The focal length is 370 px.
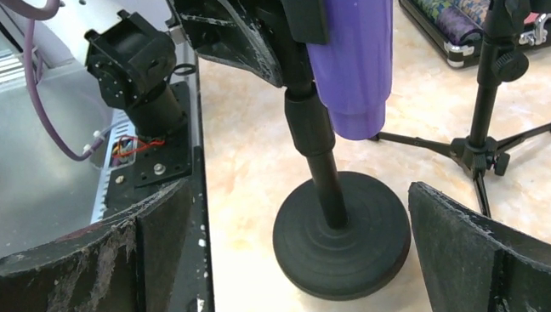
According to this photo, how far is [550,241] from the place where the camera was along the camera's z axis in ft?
0.95

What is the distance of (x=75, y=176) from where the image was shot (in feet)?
1.63

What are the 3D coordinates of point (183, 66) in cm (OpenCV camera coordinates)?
(-14.5, -14.2, 59.3)

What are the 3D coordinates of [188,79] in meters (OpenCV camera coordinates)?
(-0.138, -0.123, 0.599)

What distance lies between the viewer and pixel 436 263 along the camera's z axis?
0.378 feet

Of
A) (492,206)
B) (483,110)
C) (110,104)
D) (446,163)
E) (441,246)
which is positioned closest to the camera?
(441,246)

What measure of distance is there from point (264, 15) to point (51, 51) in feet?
2.36

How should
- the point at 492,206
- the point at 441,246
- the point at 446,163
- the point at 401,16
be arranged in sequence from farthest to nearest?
the point at 401,16 → the point at 446,163 → the point at 492,206 → the point at 441,246

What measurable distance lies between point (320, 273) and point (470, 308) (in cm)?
17.7

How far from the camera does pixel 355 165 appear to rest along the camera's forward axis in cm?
39.7

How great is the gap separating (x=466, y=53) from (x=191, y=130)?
37.1cm

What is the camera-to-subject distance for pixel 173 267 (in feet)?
0.44

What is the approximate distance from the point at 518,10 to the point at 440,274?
18.0cm

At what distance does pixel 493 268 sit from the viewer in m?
0.08

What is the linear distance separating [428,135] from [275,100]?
0.21 metres

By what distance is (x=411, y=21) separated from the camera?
564 mm

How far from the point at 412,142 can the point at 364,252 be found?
16.4cm

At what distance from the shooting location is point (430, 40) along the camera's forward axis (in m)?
0.51

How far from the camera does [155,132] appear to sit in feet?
1.59

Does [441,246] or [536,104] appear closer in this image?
[441,246]

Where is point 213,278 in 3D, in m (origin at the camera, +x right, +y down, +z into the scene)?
(-0.056, 0.113, 0.351)

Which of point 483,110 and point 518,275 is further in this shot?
point 483,110

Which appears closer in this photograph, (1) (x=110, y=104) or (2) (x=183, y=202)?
(2) (x=183, y=202)
